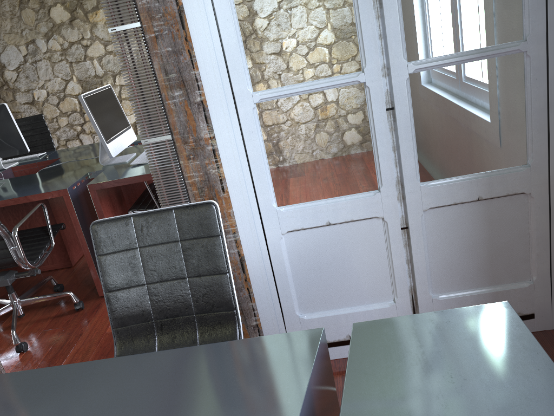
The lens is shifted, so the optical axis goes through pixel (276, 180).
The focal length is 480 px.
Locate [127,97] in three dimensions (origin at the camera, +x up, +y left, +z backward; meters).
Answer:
(0.82, 1.47, -4.72)

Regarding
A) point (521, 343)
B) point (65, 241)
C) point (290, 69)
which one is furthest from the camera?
point (65, 241)

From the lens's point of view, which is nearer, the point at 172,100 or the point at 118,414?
the point at 118,414

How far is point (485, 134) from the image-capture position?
174cm

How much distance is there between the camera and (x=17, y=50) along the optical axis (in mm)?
4599

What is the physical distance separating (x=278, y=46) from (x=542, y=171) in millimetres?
1067

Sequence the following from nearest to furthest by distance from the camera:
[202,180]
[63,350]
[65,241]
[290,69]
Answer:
1. [290,69]
2. [202,180]
3. [63,350]
4. [65,241]

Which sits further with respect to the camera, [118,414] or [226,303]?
[226,303]

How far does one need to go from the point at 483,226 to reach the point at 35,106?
4431 mm

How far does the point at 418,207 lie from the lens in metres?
1.82

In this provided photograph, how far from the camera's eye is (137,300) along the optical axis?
1.56 metres

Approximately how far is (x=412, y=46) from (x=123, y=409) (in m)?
1.39

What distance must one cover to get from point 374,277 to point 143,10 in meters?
1.33

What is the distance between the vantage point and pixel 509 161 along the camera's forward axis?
69.6 inches

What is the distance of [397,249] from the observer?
188 cm

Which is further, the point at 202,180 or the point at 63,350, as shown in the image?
the point at 63,350

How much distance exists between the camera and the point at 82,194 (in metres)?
2.94

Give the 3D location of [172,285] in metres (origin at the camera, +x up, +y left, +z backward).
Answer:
(-0.34, 0.34, -1.55)

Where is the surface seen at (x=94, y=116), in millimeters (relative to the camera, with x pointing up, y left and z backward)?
(392, 1109, -2918)

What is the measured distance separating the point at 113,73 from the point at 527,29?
3.92 m

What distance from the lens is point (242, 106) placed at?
1.72m

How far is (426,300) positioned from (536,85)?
0.92 metres

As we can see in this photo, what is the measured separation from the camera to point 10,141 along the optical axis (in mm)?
3729
